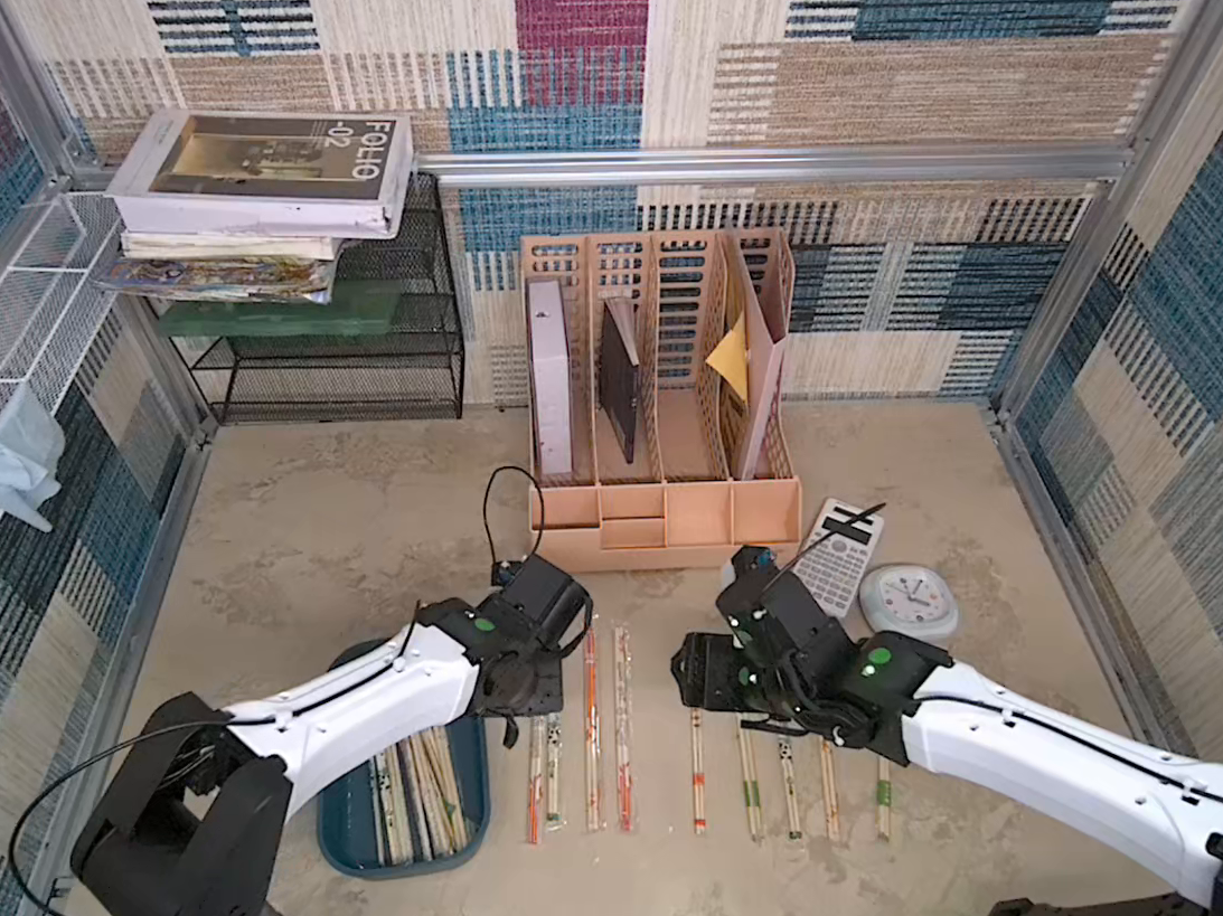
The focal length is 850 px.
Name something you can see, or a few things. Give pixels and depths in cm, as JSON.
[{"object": "black wire shelf rack", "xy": [416, 372], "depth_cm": 122.2}, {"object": "yellow paper folder", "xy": [727, 358], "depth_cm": 91.5}, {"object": "green folder on rack", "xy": [357, 309], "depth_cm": 103.6}, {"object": "white folio book", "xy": [319, 176], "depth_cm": 84.7}, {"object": "white binder in organizer", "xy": [547, 329], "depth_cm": 103.9}, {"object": "crumpled pale blue cloth", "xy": [18, 466], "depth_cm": 67.6}]
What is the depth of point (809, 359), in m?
1.224
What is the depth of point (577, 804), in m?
0.872
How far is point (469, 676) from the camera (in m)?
0.602
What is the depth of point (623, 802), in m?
0.870
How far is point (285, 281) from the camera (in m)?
0.823
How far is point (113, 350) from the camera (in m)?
1.070
